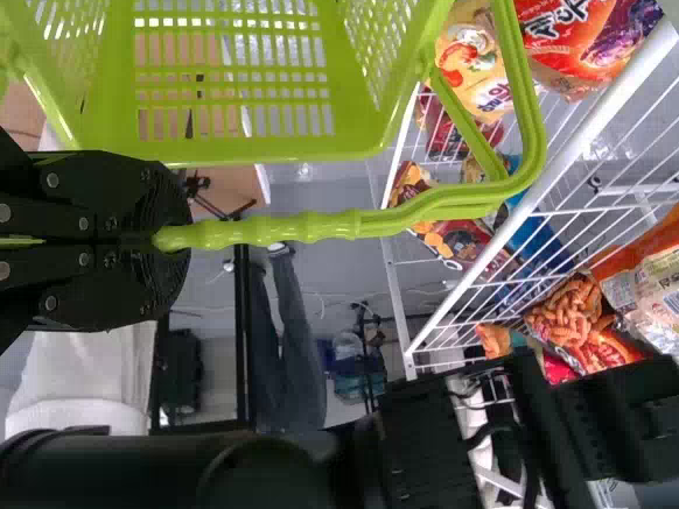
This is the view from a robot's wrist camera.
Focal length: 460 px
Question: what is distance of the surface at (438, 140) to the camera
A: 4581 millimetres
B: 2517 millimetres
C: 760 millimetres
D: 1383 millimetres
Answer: C

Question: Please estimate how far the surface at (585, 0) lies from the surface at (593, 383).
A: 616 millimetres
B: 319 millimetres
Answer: B

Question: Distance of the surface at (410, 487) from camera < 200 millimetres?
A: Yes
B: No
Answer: B

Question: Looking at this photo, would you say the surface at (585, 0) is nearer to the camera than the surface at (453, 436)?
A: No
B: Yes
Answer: A

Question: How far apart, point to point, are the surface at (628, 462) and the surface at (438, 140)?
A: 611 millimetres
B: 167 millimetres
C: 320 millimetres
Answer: A

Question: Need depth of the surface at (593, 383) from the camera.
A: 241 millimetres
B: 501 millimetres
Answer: A

